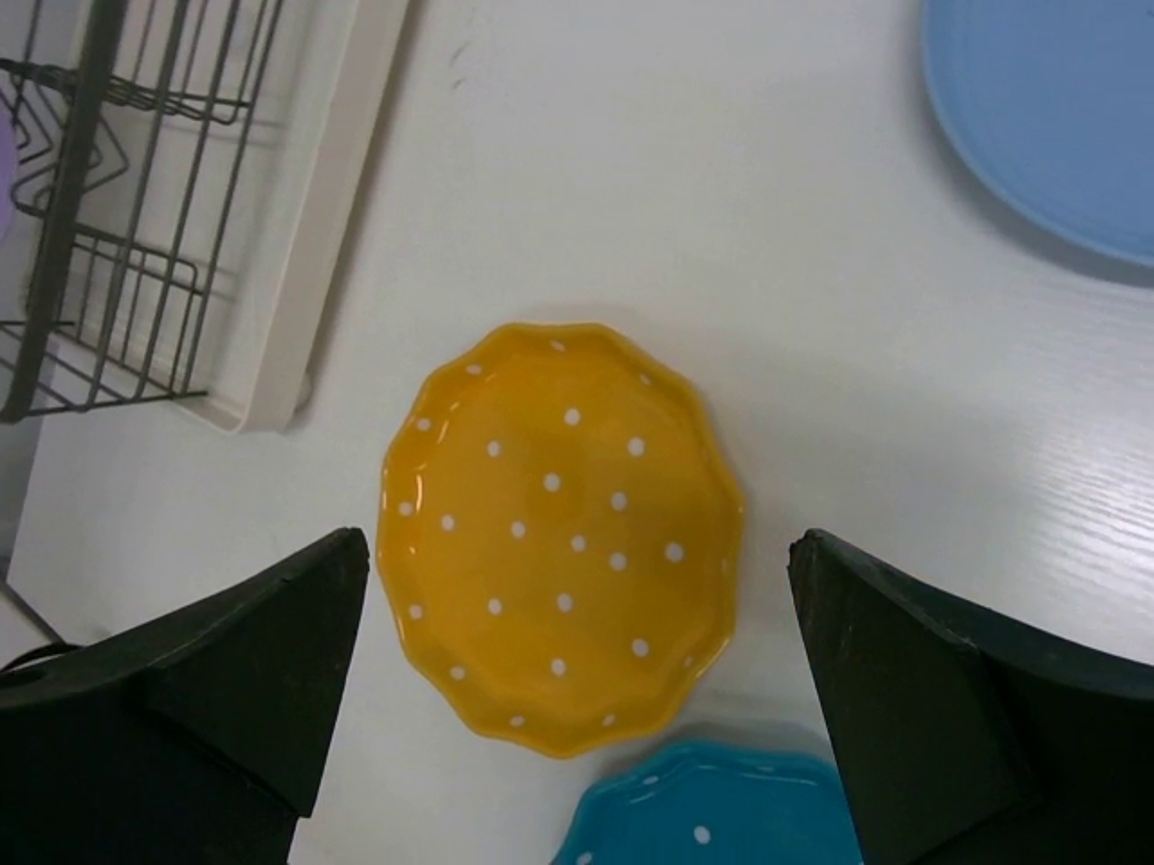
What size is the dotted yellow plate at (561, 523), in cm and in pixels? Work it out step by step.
Real size: about 19.0 cm
Opposite edges: (539, 753), (579, 326)
Size in the image = sqrt((579 - 539)^2 + (753 - 326)^2) = 429 px
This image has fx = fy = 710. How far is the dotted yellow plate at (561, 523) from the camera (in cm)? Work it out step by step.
Distance = focal length * real size / size in the image = 710 * 19.0 / 429 = 31.4 cm
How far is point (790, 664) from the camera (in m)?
0.283
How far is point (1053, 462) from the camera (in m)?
0.245
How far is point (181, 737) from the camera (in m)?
0.080
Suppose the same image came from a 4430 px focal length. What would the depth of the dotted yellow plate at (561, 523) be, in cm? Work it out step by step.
Distance = focal length * real size / size in the image = 4430 * 19.0 / 429 = 196.2 cm
